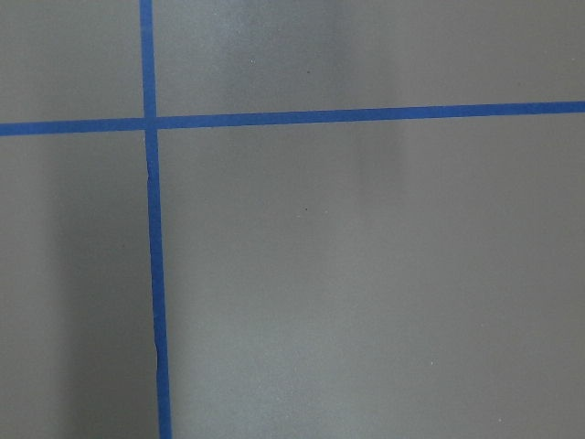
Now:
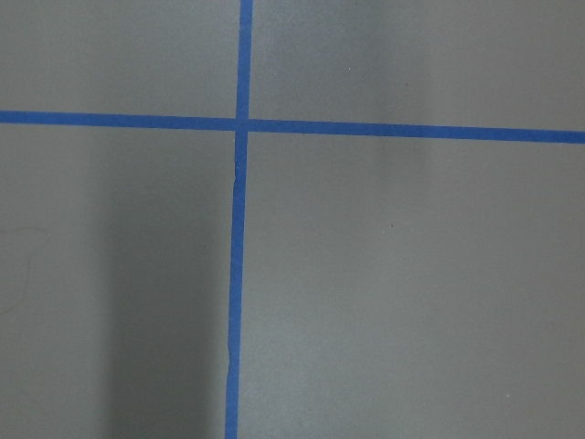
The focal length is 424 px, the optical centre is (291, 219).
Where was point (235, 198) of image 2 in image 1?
[150, 195]
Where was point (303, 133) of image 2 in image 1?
[213, 127]
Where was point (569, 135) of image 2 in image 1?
[464, 111]
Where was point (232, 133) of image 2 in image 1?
[140, 132]
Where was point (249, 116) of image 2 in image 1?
[158, 114]
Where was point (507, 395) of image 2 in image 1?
[431, 363]
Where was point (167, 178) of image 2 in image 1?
[79, 182]
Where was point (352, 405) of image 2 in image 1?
[283, 389]
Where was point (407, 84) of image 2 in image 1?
[309, 73]
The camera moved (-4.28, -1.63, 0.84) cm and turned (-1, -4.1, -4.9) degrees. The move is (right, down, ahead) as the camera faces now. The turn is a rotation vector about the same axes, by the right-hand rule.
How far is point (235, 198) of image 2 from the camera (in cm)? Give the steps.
Same point in image 1: (150, 195)
Lens distortion: small
Corrected for the turn = (150, 195) rotated by (1, 4.1, 4.9) degrees = (186, 178)
Shift in x = 186 − 235 = -49 px
Pixels from centre = 186 − 291 = -105 px
Depth = (focal length × move right − pixels from centre × move ahead) ÷ shift = (424 × (-4.28) − (-105) × 0.84) ÷ (-49) = (-1814.72 − (-88.2)) ÷ (-49) = -1726.52 ÷ (-49) = 35.2 cm
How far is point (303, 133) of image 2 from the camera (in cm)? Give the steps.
Same point in image 1: (213, 127)
Lens distortion: small
Corrected for the turn = (213, 127) rotated by (1, 4.1, 4.9) degrees = (252, 115)
Shift in x = 252 − 303 = -51 px
Pixels from centre = 252 − 291 = -39 px
Depth = (focal length × move right − pixels from centre × move ahead) ÷ shift = (424 × (-4.28) − (-39) × 0.84) ÷ (-51) = (-1814.72 − (-32.76)) ÷ (-51) = -1781.96 ÷ (-51) = 34.9 cm
